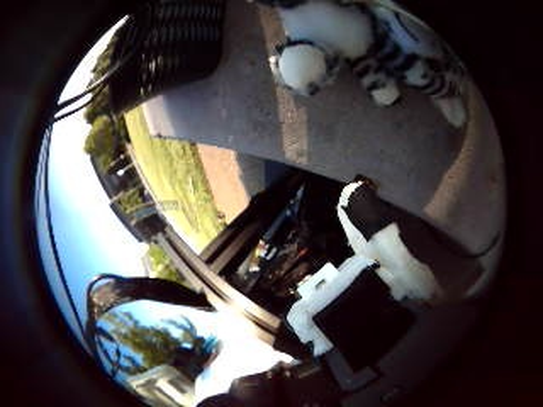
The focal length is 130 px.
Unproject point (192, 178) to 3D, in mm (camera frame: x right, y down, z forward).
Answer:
(-1147, -315, 1697)

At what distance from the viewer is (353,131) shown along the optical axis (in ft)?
0.336

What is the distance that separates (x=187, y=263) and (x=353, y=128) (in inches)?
12.41

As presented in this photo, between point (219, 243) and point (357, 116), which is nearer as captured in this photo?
point (357, 116)

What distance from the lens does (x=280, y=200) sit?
0.903ft

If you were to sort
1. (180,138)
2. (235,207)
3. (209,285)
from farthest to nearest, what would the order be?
1. (235,207)
2. (180,138)
3. (209,285)

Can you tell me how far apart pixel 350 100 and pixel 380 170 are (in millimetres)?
77

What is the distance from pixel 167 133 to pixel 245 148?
340mm

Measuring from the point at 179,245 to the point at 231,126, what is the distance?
244mm

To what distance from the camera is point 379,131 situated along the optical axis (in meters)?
0.088

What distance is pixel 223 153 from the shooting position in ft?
3.440

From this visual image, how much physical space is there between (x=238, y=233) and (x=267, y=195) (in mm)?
98

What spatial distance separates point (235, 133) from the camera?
0.596ft

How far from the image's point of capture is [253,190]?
1.121m

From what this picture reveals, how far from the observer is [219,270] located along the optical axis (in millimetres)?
153

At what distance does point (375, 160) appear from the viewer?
0.106 meters

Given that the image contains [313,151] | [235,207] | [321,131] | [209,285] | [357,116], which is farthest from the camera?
[235,207]

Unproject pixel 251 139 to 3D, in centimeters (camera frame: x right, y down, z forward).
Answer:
(-2.7, -8.8, 17.5)

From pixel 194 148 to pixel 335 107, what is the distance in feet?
5.168

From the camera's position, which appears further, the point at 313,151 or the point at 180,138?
the point at 180,138

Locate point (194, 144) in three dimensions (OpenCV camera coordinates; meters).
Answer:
(-0.855, -0.619, 1.238)

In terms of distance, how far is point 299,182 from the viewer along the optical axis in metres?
0.319

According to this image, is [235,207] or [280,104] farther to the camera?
[235,207]
